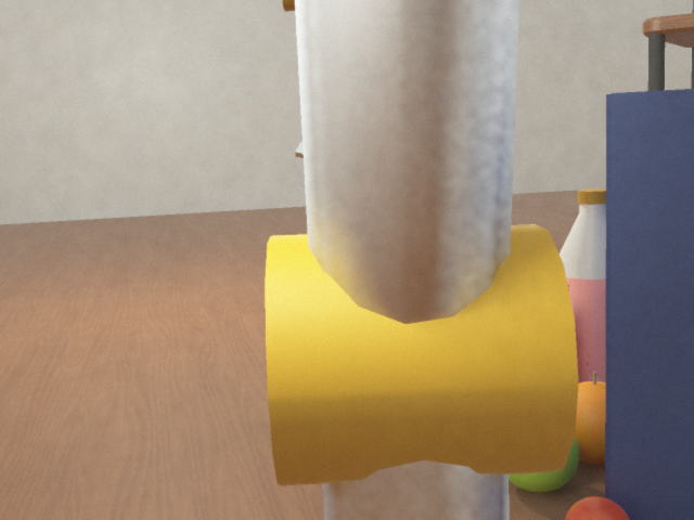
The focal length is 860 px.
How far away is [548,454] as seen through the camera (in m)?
0.344

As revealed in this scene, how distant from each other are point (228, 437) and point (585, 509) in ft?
1.243

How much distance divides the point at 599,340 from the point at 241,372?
42.3 cm

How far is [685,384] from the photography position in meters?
0.537

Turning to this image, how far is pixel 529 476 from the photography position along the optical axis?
64.5 cm

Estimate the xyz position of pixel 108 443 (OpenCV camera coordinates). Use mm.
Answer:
(-225, 173, 814)

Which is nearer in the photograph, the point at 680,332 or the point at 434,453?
the point at 434,453

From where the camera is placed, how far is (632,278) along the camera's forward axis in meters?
0.542

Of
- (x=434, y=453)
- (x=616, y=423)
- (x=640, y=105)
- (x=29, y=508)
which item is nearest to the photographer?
(x=434, y=453)

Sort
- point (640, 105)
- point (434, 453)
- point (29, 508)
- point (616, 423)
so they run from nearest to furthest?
point (434, 453)
point (640, 105)
point (616, 423)
point (29, 508)

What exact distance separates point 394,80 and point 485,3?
0.040 meters

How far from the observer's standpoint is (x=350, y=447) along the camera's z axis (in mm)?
334

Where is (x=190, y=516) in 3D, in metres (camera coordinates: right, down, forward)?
(-0.118, 0.193, 0.650)

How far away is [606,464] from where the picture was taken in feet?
1.873

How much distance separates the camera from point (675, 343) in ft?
1.759

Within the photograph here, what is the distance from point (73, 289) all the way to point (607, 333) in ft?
4.308

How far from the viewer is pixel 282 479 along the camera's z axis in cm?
34.9

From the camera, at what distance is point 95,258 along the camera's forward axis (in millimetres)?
2103

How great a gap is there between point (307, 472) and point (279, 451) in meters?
0.020

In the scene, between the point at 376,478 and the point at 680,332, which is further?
the point at 680,332

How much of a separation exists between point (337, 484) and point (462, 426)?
0.214ft

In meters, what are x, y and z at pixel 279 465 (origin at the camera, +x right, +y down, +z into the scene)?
(-0.027, 0.081, 0.340)
